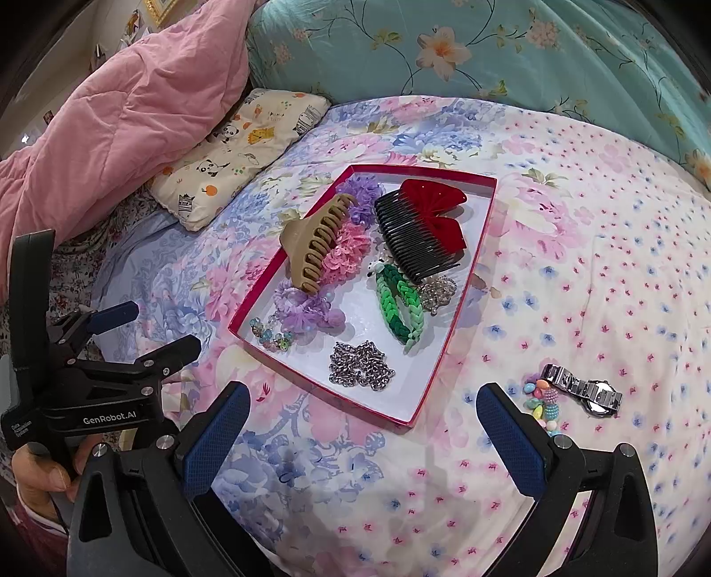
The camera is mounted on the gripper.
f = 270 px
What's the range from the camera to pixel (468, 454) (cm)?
Somewhere near 17.8 cm.

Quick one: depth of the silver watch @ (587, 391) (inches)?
That's 6.4 in.

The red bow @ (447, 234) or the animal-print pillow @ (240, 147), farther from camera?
The animal-print pillow.

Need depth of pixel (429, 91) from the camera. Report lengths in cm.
Pixel (429, 91) sits about 40.6 cm away.

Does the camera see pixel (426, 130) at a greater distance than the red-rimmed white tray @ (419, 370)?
yes

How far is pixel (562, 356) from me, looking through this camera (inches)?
I'd say 7.6 in.

